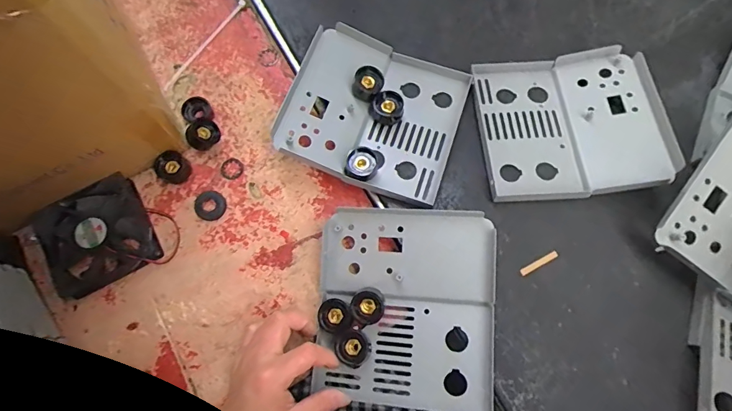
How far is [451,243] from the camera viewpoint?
400 millimetres

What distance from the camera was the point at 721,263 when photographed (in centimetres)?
37.9

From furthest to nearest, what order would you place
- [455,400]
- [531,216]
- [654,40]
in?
1. [654,40]
2. [531,216]
3. [455,400]

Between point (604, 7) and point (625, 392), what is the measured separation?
1.361 feet

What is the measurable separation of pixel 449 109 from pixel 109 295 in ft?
1.31

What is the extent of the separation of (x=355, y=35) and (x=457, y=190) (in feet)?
0.66

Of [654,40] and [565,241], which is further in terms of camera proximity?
[654,40]

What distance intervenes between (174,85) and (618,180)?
1.566ft

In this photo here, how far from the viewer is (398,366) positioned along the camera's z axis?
15.53 inches

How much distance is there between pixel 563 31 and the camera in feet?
1.62

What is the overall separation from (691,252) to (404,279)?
0.813 ft

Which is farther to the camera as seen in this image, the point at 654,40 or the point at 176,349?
the point at 654,40

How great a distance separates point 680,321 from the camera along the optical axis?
1.282ft

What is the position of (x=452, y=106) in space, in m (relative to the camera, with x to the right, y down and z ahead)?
(0.091, -0.105, 0.460)

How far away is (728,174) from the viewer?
14.90 inches

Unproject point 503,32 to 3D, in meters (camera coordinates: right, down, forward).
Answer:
(0.157, -0.197, 0.495)

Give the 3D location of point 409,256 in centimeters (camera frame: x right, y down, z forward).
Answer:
(4.1, 4.8, 40.8)

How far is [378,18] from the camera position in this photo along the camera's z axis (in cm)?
48.6

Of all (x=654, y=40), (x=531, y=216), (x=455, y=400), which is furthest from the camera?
(x=654, y=40)

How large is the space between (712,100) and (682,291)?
203 millimetres

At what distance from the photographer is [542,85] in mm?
470

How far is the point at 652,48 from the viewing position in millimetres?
483
